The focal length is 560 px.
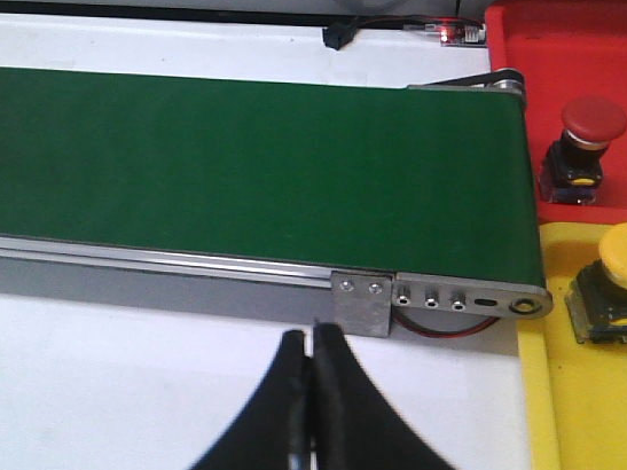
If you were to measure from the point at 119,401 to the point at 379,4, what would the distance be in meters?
0.402

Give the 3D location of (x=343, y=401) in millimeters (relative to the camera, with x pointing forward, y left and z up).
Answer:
(84, -4, -25)

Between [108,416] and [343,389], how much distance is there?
0.930 feet

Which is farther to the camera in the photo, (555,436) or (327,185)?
(327,185)

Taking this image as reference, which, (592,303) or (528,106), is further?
(528,106)

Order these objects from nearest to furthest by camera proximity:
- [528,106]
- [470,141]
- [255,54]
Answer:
[470,141] → [528,106] → [255,54]

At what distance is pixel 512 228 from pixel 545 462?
0.380 feet

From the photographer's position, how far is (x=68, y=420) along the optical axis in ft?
1.082

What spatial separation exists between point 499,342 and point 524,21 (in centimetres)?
30.4

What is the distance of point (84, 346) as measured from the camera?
35.5 cm

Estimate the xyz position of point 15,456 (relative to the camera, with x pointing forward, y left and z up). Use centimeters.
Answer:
(31.9, 16.6, -12.3)

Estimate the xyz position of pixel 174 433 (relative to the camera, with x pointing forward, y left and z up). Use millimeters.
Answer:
(322, 78, -112)

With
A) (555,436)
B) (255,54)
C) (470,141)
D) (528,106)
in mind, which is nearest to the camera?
(555,436)

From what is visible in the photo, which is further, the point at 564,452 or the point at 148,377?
the point at 148,377

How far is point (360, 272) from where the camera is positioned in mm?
296

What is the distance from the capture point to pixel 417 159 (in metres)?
0.336

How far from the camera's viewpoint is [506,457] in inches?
11.88

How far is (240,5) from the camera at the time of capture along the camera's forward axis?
1.781 ft

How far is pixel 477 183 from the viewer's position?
0.323 m

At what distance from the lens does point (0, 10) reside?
22.89 inches

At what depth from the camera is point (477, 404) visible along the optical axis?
1.047ft

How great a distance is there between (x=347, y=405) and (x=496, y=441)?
0.842 ft

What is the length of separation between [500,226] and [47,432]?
279 mm
